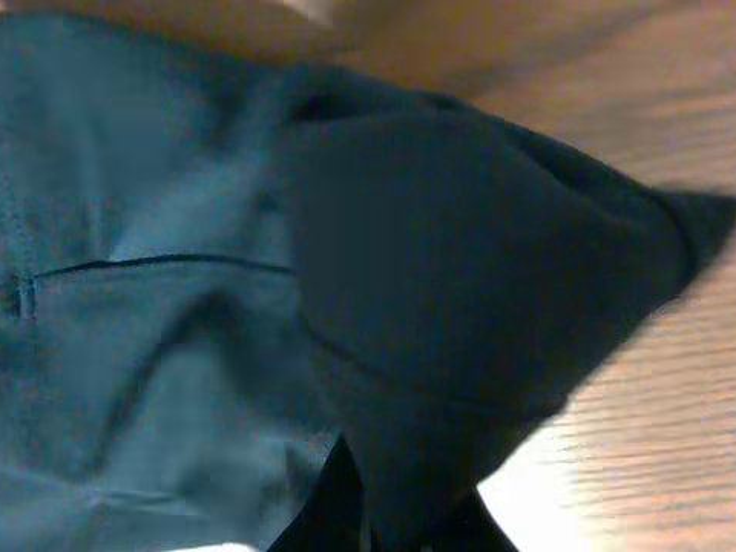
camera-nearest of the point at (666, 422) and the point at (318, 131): the point at (318, 131)
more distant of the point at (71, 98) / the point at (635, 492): the point at (635, 492)
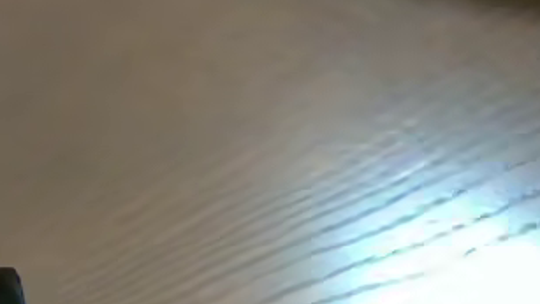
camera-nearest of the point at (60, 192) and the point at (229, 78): the point at (229, 78)
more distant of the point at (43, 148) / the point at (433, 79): the point at (43, 148)
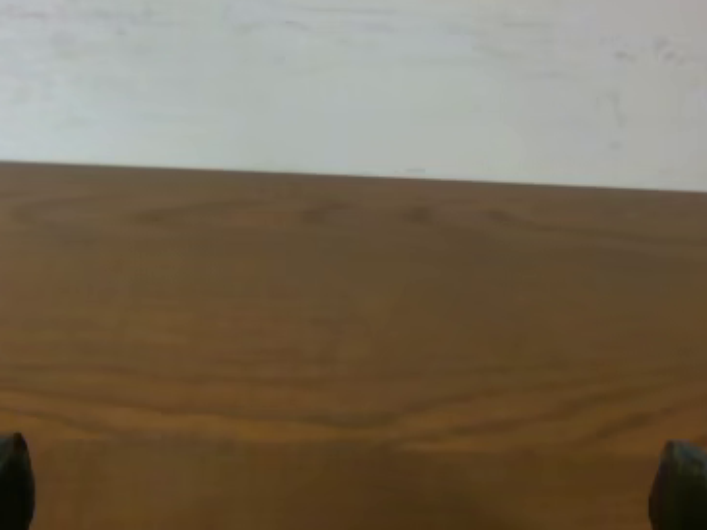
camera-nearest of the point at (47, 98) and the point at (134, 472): the point at (134, 472)
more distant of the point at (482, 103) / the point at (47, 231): the point at (482, 103)
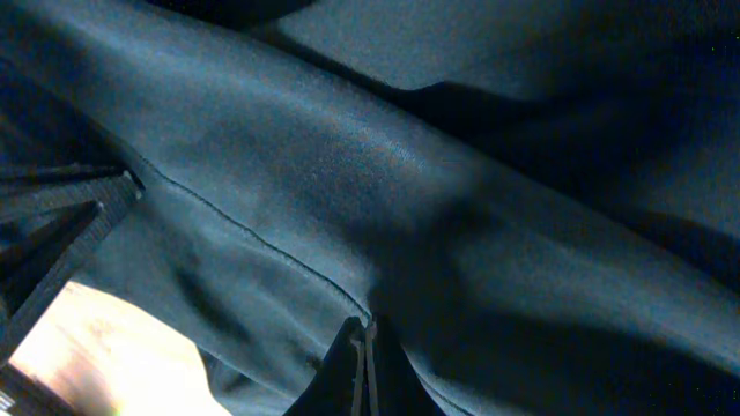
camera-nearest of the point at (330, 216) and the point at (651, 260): the point at (651, 260)
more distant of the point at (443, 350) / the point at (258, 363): the point at (258, 363)
